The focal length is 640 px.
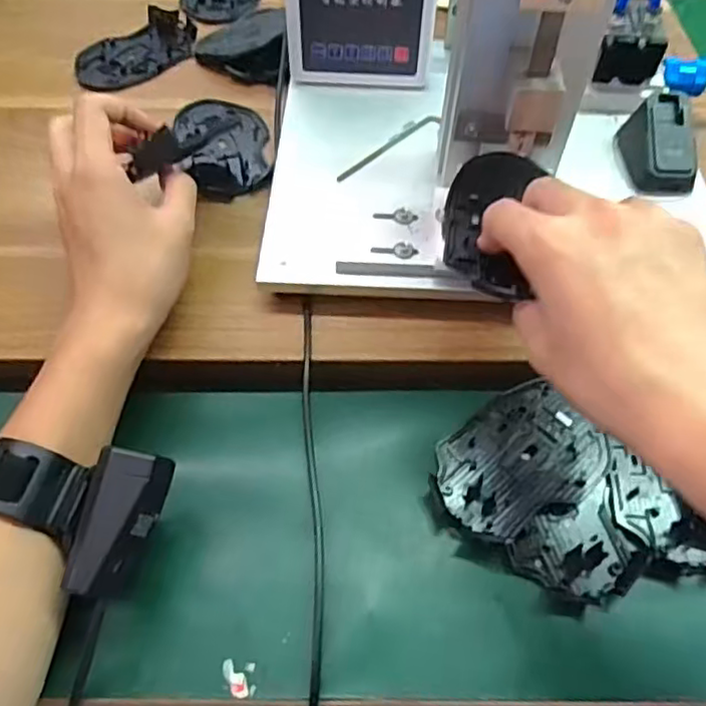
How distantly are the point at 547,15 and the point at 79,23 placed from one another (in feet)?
1.769

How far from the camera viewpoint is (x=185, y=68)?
0.570 metres

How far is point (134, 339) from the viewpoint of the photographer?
351mm

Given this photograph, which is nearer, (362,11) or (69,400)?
(69,400)

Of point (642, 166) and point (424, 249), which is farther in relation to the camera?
point (642, 166)

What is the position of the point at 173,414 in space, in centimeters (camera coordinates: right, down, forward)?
(-11.1, 3.8, 39.5)

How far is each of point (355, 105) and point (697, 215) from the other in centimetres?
25.7

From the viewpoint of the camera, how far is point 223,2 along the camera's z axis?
622 millimetres

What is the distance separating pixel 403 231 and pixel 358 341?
0.250 ft

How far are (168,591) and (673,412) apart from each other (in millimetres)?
267

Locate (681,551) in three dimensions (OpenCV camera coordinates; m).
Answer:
(0.181, 0.109, 0.354)

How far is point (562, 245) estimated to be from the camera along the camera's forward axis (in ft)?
0.859

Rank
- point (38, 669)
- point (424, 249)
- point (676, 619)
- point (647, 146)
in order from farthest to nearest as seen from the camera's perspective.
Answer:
point (647, 146) → point (424, 249) → point (676, 619) → point (38, 669)

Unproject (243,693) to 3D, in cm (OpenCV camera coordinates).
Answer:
(-5.4, 16.8, 31.6)

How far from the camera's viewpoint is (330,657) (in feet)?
1.057

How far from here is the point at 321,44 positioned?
0.482 metres

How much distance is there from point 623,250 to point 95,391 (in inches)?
10.31

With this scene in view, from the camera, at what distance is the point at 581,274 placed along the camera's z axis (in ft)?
0.846

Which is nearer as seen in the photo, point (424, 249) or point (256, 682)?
point (256, 682)

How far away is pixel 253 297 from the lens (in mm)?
416

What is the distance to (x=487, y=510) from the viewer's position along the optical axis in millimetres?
358

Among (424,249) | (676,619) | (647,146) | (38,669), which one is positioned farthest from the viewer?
(647,146)

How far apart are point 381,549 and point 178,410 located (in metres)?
0.150
